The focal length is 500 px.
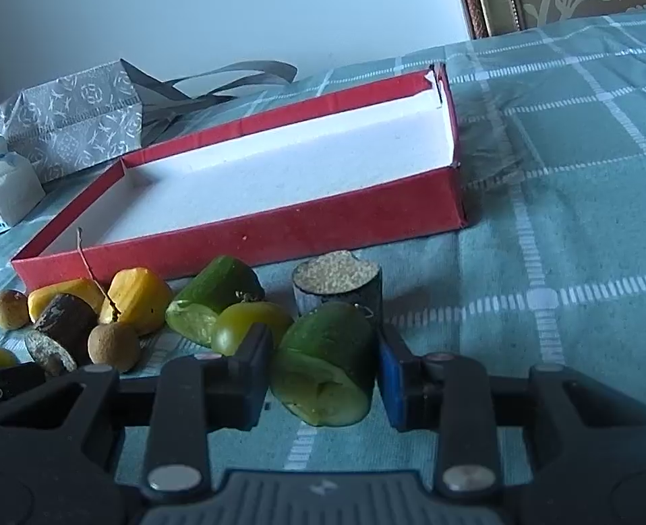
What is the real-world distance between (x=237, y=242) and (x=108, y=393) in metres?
0.188

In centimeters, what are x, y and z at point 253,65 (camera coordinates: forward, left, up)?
(61.6, 9.1, 25.6)

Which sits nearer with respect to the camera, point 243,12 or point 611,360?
point 611,360

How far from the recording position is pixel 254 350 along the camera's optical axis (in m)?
0.117

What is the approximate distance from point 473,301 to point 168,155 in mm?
349

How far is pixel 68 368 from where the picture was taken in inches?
9.62

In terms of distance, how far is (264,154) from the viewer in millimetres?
420

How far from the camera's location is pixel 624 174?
239mm

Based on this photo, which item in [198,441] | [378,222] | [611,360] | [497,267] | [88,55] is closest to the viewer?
[198,441]

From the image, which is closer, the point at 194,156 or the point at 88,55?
the point at 194,156

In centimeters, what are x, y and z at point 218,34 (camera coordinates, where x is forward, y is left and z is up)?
(77.8, 17.9, 38.3)

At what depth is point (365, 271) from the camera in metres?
0.197

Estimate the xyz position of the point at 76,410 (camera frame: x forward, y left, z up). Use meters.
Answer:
(0.073, 0.040, -0.025)

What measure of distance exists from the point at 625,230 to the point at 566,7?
54.5 cm

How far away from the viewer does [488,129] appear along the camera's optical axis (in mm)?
336

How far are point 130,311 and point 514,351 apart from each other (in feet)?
0.603

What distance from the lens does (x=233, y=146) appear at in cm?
43.8

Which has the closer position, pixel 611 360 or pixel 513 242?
pixel 611 360

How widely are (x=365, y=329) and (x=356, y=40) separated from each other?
717mm

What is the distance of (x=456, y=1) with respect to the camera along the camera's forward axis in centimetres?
67.2

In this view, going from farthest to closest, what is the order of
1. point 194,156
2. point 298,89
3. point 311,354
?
point 298,89, point 194,156, point 311,354

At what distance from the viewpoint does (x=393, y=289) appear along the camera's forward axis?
22.9 centimetres

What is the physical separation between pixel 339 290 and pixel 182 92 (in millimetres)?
568
